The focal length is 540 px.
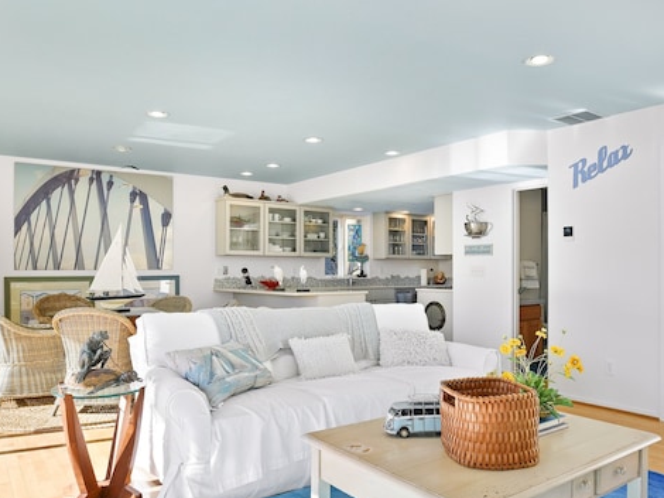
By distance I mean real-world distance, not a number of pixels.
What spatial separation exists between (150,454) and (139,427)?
0.16m

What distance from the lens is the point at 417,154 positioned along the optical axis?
598 cm

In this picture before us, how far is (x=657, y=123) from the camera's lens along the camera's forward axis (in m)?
4.25

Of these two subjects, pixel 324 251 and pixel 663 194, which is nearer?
pixel 663 194

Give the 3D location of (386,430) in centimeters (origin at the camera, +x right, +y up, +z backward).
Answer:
(22, -75, -220)

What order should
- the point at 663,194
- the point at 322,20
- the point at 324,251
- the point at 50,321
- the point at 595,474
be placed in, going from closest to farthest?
1. the point at 595,474
2. the point at 322,20
3. the point at 663,194
4. the point at 50,321
5. the point at 324,251

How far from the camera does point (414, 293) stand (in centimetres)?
860

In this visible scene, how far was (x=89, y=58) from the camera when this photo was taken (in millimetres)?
3248

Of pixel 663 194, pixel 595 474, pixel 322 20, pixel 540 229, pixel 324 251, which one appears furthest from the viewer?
pixel 324 251

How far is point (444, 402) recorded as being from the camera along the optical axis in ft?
6.61

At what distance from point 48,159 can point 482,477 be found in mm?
6160

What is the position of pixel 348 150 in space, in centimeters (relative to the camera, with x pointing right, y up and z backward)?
(17, 105, -582)

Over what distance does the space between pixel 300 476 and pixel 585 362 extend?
122 inches

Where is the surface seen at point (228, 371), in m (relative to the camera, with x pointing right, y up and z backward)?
(-0.56, -0.66, -2.86)

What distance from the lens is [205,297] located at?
24.1ft

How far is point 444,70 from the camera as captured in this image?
348cm

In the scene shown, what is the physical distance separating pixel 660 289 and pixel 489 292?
6.99 feet

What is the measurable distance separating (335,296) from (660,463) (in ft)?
12.6

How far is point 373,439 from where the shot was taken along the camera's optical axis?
84.4 inches

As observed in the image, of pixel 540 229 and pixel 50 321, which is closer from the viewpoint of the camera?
pixel 50 321

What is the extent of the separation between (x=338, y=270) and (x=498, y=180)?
3.49 meters

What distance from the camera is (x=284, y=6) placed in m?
2.62
